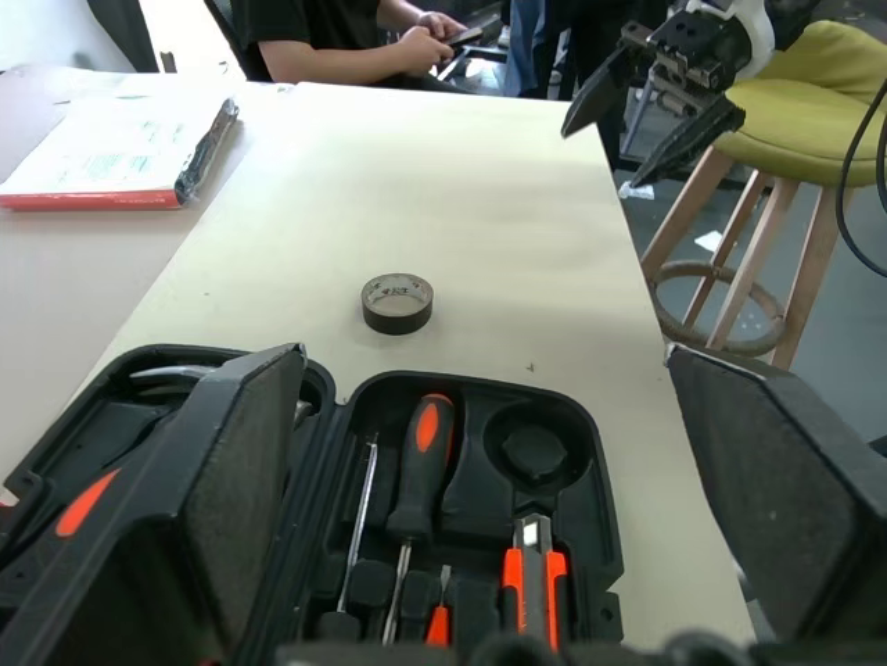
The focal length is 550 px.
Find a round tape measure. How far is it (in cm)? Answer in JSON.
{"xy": [395, 299], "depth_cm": 36.8}
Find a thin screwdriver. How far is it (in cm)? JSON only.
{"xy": [430, 433], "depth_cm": 28.1}
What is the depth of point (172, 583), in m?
0.063
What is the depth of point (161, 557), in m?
0.061
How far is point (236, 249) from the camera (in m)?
0.432
